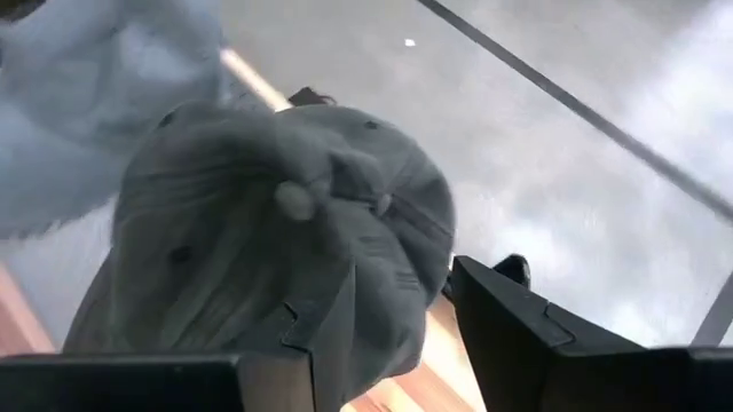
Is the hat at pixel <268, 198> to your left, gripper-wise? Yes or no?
yes
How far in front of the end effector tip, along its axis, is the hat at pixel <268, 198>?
around 0.068 meters
